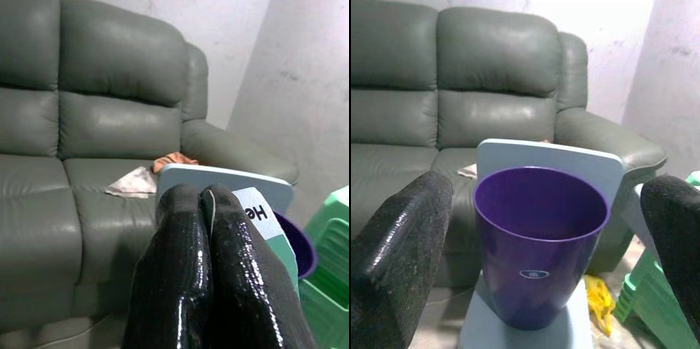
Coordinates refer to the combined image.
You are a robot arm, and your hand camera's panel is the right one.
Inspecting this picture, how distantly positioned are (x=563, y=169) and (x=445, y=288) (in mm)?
613

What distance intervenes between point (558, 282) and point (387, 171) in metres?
0.67

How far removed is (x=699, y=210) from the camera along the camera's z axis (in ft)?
0.23

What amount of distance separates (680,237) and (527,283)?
528 millimetres

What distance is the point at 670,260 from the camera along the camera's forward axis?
8.4cm

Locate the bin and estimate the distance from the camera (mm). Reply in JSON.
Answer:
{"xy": [538, 240], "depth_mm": 491}

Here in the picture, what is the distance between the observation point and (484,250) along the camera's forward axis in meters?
0.59

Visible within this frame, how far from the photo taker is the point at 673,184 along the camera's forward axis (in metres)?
0.09

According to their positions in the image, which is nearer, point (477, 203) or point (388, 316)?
point (388, 316)

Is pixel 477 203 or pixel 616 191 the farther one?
pixel 616 191

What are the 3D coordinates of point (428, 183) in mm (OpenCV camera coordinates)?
(-28, 3, 85)

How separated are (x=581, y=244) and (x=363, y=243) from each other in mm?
495

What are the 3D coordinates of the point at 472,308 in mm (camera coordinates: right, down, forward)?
(-133, 333, 729)

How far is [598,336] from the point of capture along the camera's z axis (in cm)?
95.0

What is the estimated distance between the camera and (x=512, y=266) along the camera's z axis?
0.55 meters

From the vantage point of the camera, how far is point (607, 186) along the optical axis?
0.74 m

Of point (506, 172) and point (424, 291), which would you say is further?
point (506, 172)

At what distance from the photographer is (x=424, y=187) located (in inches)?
3.19
